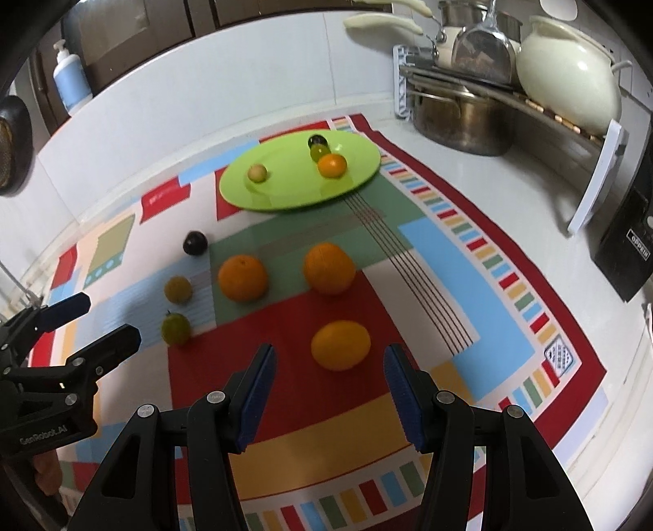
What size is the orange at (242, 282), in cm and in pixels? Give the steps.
Real size ≈ 3.8 cm
Edges: (242, 255), (242, 302)
Size in pixels = 302 − 255 = 47 px
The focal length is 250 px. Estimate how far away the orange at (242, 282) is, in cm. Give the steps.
Distance from the camera = focal length × real size ÷ size in pixels = 250 × 3.8 ÷ 47 = 20.2 cm
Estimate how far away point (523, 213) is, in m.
0.239
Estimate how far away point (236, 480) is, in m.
0.122
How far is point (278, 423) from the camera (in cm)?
14.7
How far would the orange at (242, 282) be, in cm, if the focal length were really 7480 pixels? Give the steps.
Distance from the camera = focal length × real size ÷ size in pixels = 7480 × 3.8 ÷ 47 = 604.8 cm
